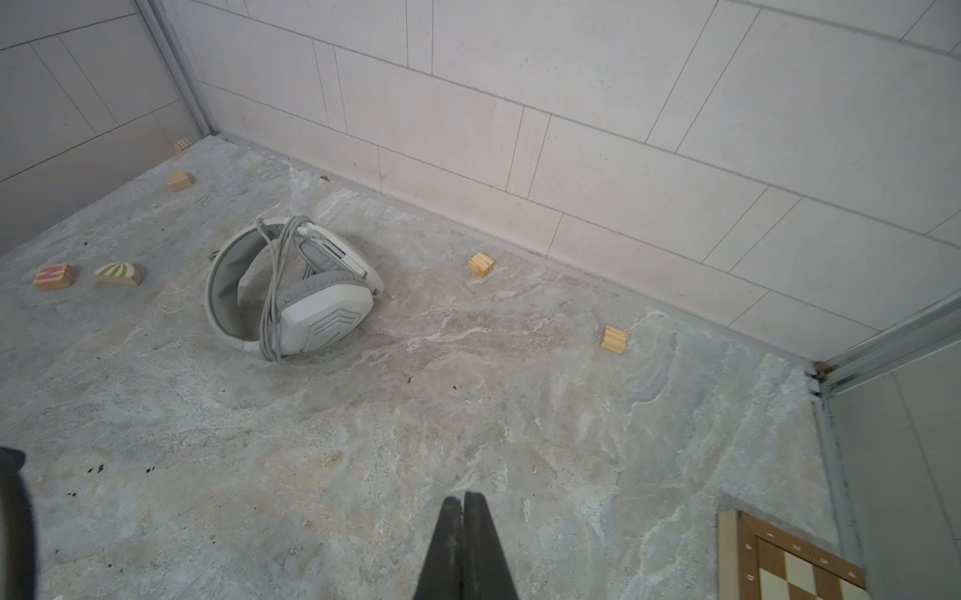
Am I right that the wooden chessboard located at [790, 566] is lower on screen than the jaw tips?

Yes

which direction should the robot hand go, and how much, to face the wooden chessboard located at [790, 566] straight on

Right by 32.5 cm, down by 26.1 cm

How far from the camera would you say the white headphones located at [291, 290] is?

About 36.8 cm

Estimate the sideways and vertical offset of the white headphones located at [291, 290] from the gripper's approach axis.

Left by 18.3 cm, down by 4.9 cm

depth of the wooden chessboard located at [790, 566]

About 33.0 cm

